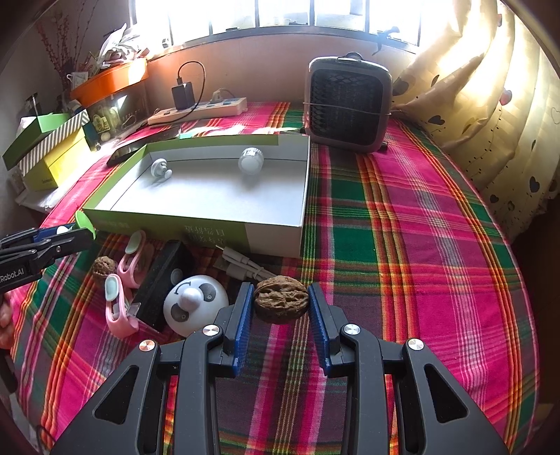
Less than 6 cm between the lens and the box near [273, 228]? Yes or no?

No

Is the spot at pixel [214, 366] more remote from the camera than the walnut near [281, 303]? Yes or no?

No

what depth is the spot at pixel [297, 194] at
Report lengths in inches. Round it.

8 in

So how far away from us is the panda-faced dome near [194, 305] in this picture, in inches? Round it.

5 in

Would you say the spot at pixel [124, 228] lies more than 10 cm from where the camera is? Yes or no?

Yes

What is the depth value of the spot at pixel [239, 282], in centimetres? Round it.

15 cm

